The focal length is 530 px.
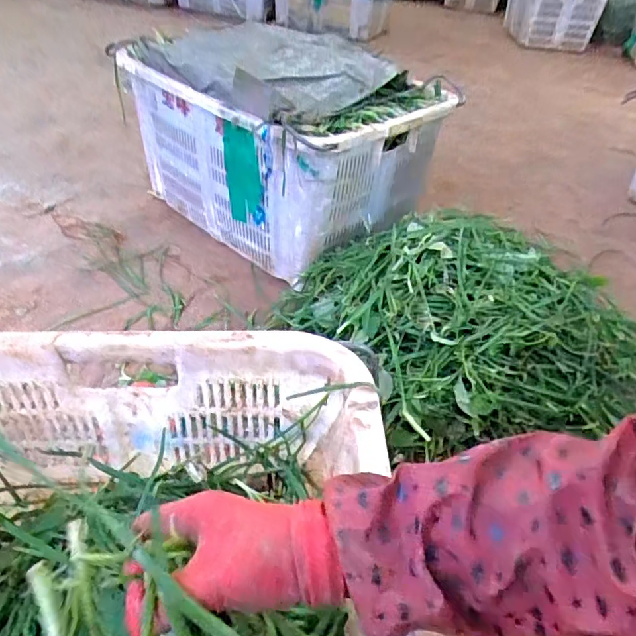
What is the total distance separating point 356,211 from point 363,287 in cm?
22.9

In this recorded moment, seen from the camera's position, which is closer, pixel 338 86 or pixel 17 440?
pixel 17 440

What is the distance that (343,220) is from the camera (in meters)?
1.039

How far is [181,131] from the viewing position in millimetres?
1138

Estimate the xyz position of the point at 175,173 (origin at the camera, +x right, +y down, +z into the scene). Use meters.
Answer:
(-0.335, -0.338, 1.239)

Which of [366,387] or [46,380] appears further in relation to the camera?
[46,380]

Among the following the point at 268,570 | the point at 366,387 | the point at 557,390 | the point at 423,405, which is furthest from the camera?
the point at 557,390

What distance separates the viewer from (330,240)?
1051mm

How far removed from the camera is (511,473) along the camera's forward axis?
0.309 metres

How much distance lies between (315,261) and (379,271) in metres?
0.202

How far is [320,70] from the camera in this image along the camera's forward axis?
1.053 meters

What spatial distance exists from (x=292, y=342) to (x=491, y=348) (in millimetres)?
419

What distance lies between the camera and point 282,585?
29.2 cm

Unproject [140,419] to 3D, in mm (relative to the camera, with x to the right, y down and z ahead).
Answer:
(-186, 106, 553)

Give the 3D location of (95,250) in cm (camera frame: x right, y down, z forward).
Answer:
(-50.8, -15.5, 120.8)

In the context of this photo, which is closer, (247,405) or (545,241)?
(247,405)

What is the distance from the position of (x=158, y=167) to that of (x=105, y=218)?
7.21 inches

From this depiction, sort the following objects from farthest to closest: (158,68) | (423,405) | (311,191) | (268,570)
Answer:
(158,68) → (311,191) → (423,405) → (268,570)

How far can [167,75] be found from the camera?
3.550ft

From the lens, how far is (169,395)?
537 millimetres

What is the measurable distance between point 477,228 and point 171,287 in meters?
0.638

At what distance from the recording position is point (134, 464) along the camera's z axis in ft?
1.934

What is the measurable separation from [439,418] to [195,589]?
0.551 meters
